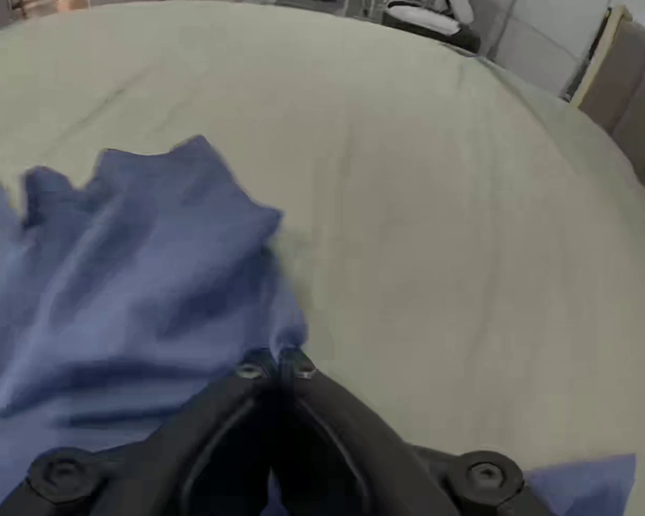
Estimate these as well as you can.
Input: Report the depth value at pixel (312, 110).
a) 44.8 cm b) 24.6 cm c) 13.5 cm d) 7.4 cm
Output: b)
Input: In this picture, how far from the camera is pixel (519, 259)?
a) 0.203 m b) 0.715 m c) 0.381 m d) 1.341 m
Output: a)
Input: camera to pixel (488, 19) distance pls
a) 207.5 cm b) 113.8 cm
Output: a)
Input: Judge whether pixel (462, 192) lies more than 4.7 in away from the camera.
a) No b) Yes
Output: b)
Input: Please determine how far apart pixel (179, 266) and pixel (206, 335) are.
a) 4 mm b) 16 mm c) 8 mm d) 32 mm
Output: d)
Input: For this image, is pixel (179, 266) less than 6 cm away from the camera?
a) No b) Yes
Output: a)
